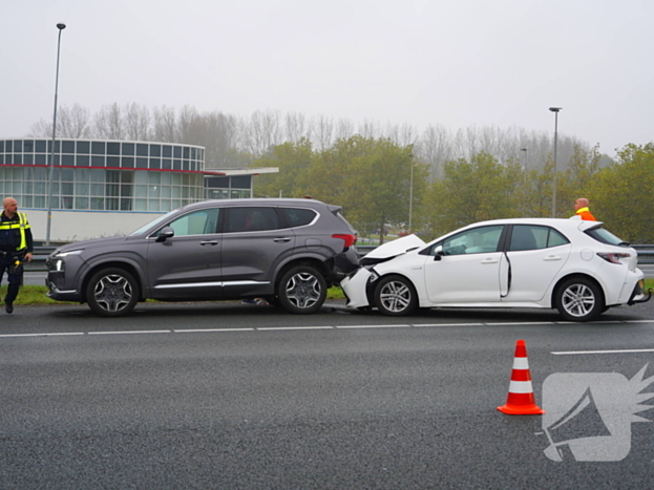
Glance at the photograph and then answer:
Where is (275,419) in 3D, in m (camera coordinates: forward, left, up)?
(6.18, 0.40, -1.35)

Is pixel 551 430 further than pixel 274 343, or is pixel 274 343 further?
pixel 274 343

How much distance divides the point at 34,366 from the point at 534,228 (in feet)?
24.0

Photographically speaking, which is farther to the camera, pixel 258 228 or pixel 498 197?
pixel 498 197

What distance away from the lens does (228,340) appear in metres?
10.1

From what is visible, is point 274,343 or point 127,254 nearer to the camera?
point 274,343

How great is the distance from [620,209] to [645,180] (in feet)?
7.84

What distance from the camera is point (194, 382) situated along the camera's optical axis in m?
7.57

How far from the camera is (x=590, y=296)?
11.6m

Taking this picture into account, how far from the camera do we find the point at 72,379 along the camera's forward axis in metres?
7.74

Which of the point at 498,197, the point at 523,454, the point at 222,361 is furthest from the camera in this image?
the point at 498,197

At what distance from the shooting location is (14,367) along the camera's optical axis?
833 cm

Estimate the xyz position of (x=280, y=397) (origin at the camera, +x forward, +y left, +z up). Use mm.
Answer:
(6925, 400, -1318)

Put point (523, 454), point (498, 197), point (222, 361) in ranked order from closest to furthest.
point (523, 454)
point (222, 361)
point (498, 197)

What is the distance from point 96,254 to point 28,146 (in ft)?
158

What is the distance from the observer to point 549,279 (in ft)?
38.4

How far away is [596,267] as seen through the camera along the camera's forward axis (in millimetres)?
11497

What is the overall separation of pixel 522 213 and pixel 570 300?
55552mm

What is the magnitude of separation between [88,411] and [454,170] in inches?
2345

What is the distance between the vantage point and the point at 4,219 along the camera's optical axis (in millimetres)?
12562

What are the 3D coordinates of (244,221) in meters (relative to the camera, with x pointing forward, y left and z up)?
(12.70, 1.32, 0.37)

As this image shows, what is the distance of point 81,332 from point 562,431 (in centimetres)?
717

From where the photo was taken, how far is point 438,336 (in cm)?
1048
